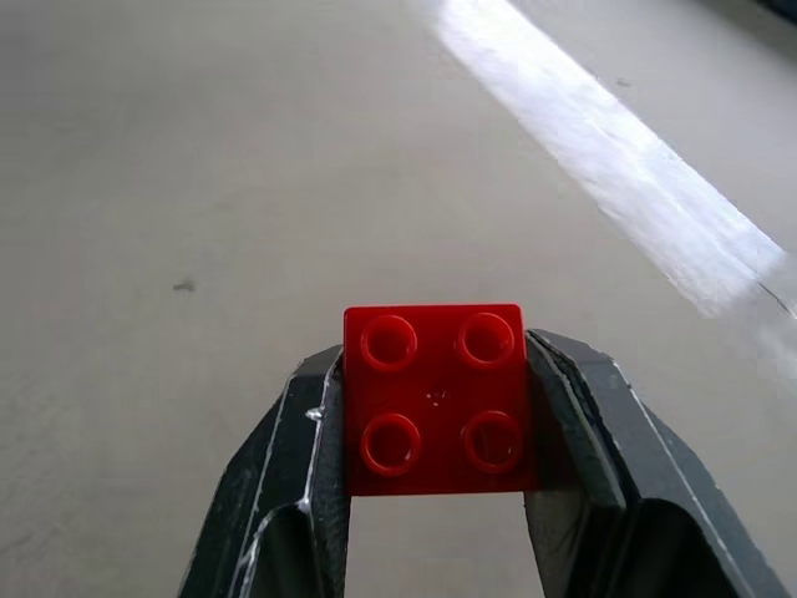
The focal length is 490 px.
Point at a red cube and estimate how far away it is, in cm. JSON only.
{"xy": [436, 399], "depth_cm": 8.1}
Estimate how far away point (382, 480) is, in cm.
7.8
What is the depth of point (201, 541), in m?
0.057
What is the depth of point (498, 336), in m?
0.084
